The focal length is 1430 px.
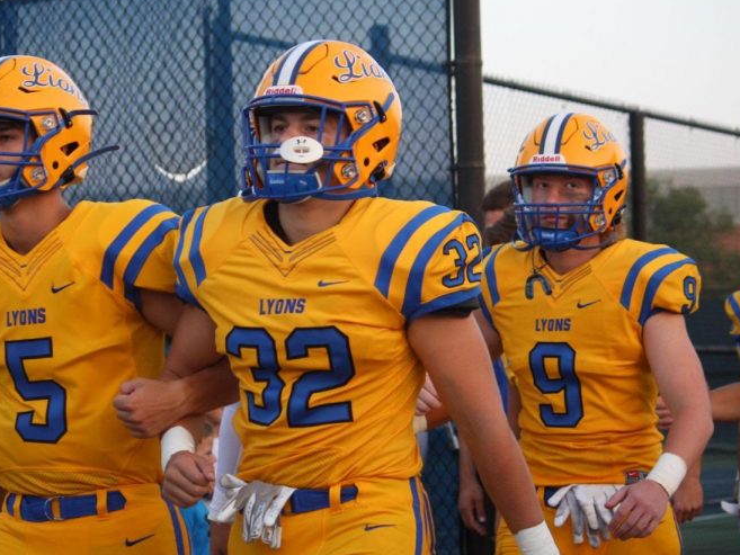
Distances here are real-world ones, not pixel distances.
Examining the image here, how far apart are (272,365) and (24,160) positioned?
106 centimetres

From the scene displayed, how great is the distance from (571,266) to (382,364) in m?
1.72

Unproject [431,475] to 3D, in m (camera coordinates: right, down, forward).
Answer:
(0.29, 0.94, 6.78)

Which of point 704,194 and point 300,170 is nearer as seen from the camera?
point 300,170

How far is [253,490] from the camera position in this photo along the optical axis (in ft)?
11.4

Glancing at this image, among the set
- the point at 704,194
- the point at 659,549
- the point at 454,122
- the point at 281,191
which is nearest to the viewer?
the point at 281,191

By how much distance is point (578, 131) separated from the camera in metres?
5.01

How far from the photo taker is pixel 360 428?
339 cm

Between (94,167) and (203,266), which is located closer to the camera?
(203,266)

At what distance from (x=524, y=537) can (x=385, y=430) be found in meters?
0.43

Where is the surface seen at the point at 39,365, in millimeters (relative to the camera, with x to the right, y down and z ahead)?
(-901, 240, 3866)

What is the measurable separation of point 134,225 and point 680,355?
1.80 meters

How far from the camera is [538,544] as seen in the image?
347cm

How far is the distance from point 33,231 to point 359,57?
3.55 ft

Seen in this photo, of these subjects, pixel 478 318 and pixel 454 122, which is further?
pixel 454 122

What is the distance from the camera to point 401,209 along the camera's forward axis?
3446 millimetres

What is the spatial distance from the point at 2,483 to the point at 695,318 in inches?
439

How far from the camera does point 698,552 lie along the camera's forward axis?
11.0 m

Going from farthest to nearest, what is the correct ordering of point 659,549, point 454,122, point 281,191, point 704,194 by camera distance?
point 704,194, point 454,122, point 659,549, point 281,191

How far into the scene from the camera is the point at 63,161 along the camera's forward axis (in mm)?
4087

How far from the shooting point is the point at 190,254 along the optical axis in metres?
3.58

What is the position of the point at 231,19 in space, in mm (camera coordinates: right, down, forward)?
(-650, -1210, 6667)

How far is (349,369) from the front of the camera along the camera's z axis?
3.37 m
